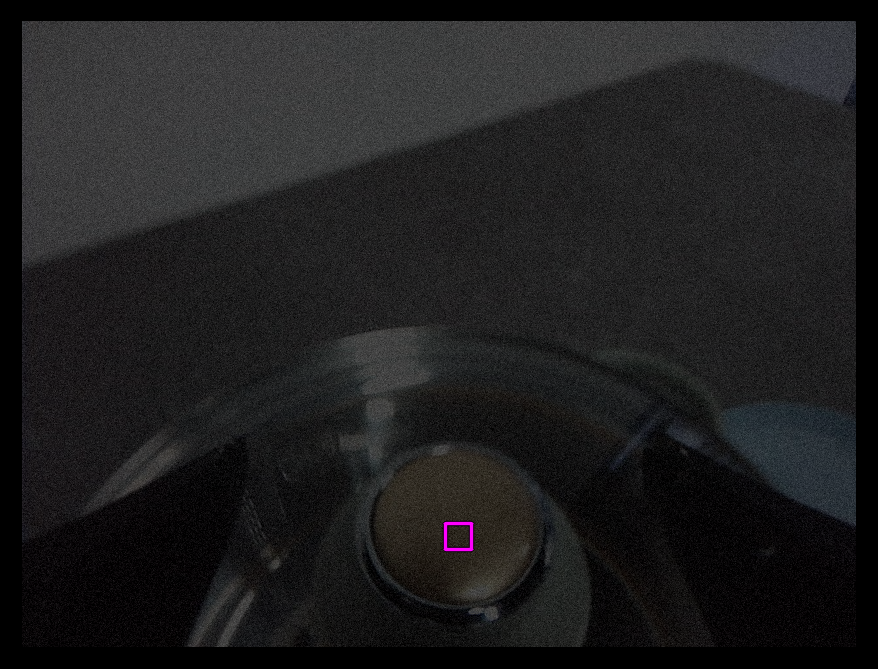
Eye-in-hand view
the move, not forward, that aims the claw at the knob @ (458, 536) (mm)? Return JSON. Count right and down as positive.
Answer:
{"right_mm": 1, "down_mm": 21}
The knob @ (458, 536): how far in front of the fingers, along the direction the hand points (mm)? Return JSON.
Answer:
{"answer_mm": 7}
